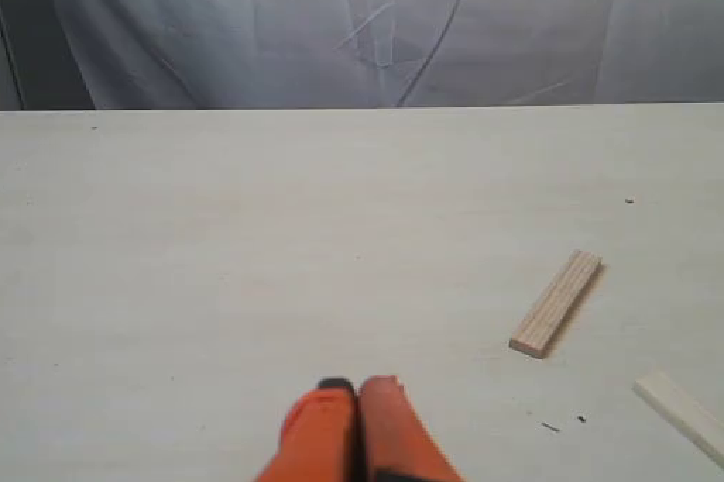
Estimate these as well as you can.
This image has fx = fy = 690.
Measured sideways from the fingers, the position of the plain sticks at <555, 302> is 4.8 inches right.
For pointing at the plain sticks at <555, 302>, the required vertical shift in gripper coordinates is down.
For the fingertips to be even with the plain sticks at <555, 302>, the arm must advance 11.0 inches.
